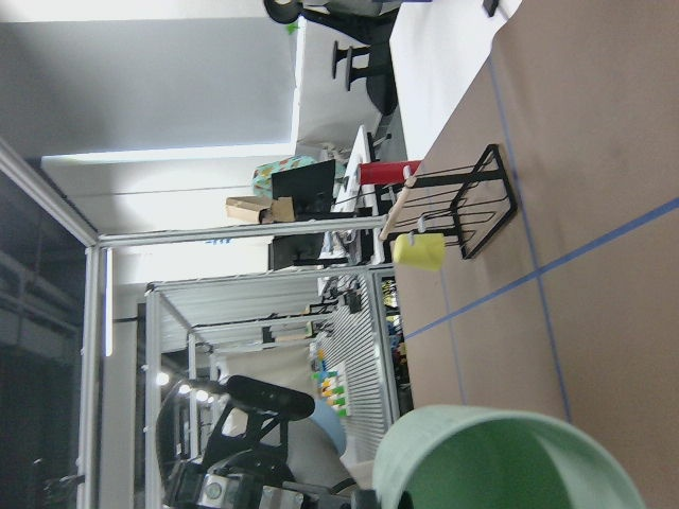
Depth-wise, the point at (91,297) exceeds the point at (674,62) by nine hundred sixty-four millimetres.
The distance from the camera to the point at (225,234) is one thousand five hundred sixty-one millimetres.
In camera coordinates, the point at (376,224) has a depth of one thousand six hundred nine millimetres.
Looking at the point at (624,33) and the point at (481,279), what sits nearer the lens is the point at (624,33).
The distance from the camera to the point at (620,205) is five hundred eighty-five millimetres.
